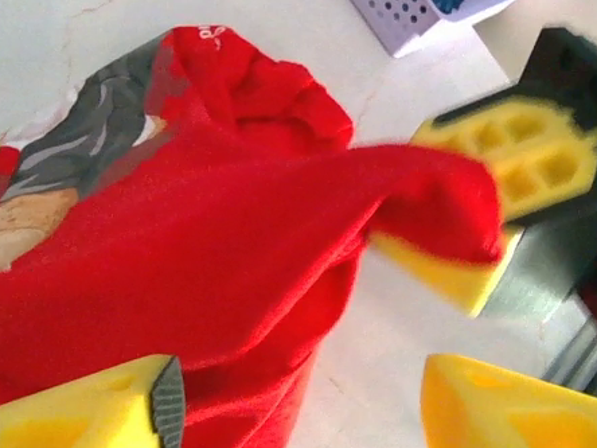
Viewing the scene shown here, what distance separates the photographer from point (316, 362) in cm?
40.4

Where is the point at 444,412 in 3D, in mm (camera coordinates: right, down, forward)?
(23, 29, 85)

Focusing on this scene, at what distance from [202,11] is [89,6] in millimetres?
98

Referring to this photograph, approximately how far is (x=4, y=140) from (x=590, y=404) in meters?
0.362

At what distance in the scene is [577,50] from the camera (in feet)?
0.556

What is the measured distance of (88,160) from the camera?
33.7cm

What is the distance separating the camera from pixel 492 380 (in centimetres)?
8.2

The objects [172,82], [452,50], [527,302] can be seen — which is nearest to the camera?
[527,302]

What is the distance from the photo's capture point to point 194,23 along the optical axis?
1.494ft

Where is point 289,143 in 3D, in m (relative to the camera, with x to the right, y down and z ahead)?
(-0.007, -0.068, 0.439)

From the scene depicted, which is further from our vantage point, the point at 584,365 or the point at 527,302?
the point at 584,365

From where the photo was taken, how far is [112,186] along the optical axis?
331 millimetres

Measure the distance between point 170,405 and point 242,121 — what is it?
0.359 m

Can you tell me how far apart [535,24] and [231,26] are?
42.0 centimetres

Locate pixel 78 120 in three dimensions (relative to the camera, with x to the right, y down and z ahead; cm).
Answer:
(-14.7, -6.9, 34.8)

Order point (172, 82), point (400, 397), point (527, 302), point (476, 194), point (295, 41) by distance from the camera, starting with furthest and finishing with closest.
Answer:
point (295, 41) → point (400, 397) → point (172, 82) → point (527, 302) → point (476, 194)

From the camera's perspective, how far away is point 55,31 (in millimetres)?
394

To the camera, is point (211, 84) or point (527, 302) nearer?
point (527, 302)

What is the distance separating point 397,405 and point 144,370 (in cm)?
37.2

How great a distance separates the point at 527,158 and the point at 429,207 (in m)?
0.036

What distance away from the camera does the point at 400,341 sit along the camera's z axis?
44.5cm

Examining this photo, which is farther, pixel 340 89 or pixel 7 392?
pixel 340 89

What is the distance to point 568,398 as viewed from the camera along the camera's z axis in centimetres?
7.5
